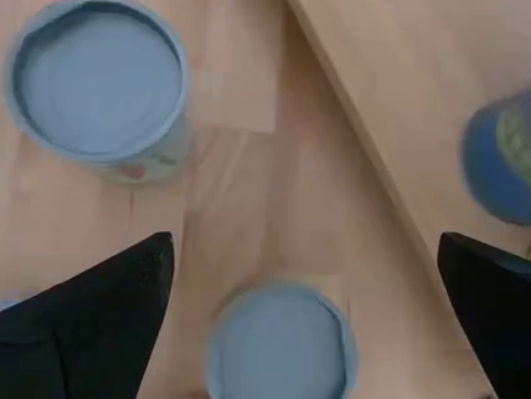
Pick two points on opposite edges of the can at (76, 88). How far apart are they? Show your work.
Actual size ≈ 6.4 cm
Edge pixels: (5, 88), (187, 88)
Apparent size = 187 − 5 = 182 px
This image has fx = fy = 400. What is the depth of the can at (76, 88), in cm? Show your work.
Depth = focal length × actual size / apparent size = 400 × 6.4 / 182 = 14.1 cm
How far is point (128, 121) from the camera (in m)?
0.147
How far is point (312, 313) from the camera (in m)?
0.185
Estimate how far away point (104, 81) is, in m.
0.149
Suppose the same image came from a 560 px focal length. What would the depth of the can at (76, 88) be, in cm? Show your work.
Depth = focal length × actual size / apparent size = 560 × 6.4 / 182 = 19.7 cm
